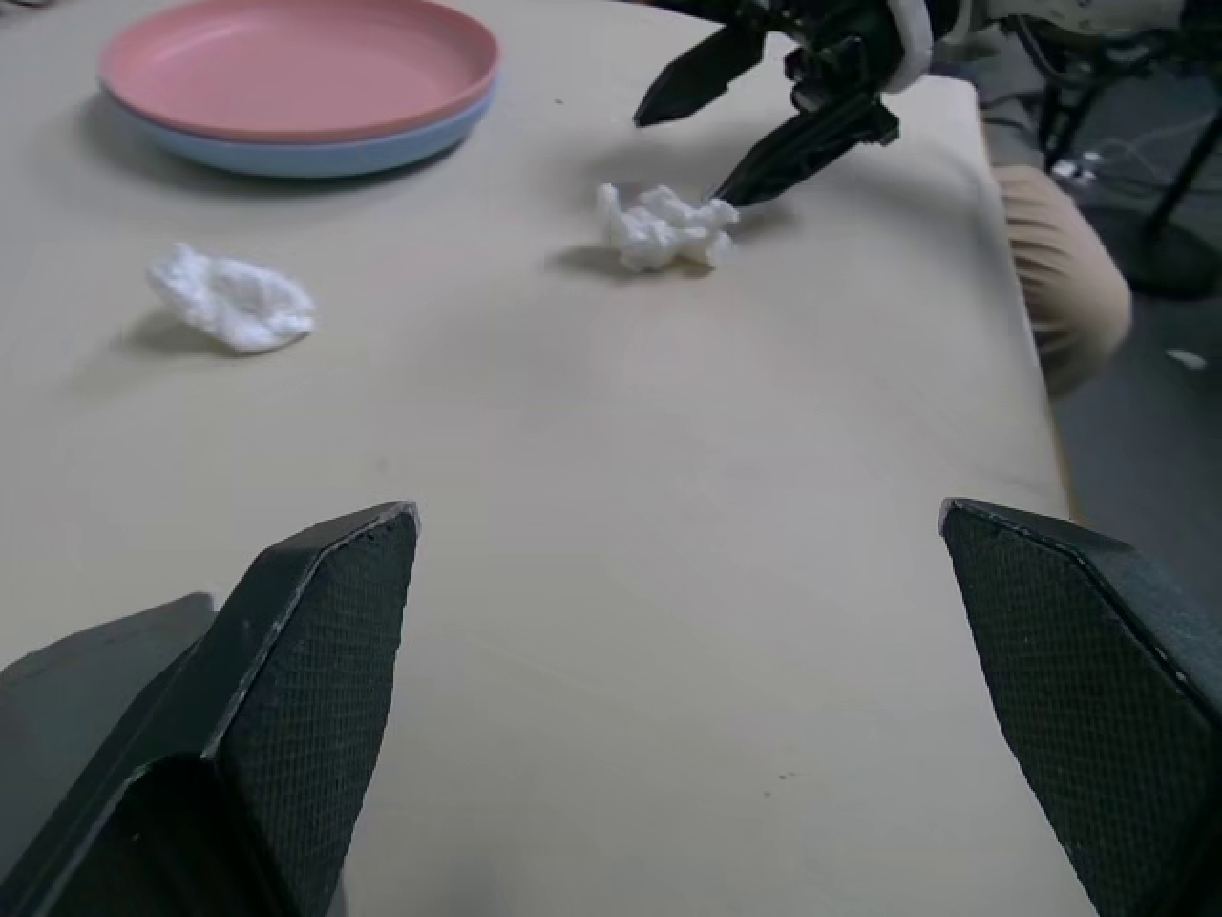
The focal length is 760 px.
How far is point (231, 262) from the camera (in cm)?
26.2
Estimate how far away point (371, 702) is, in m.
0.084
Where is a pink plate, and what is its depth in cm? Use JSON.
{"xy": [218, 42], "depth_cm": 43.3}
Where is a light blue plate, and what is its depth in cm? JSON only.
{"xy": [354, 157], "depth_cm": 34.2}
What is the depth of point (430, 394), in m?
0.259
